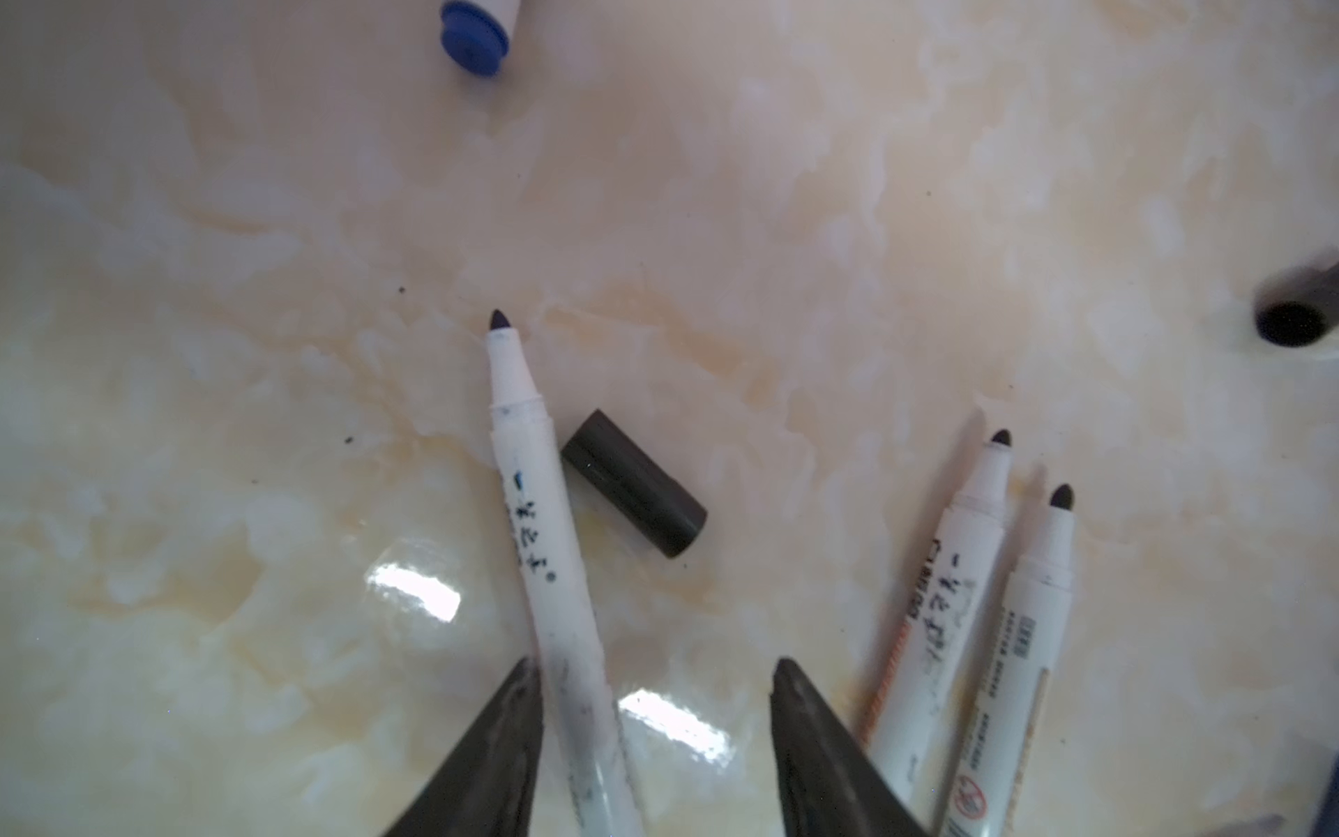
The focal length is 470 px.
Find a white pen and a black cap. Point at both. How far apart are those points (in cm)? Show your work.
White pen: at (579, 690), depth ≈ 10.1 cm
Black cap: at (653, 501), depth ≈ 10.3 cm
Offset across the image ≈ 4.1 cm
Depth offset = 10.3 − 10.1 = 0.2 cm
Straight-line distance = √(offset across the image² + depth offset²) = √(4.1² + 0.2²) = 4.1 cm
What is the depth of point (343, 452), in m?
0.10
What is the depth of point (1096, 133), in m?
0.13
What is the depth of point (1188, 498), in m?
0.14
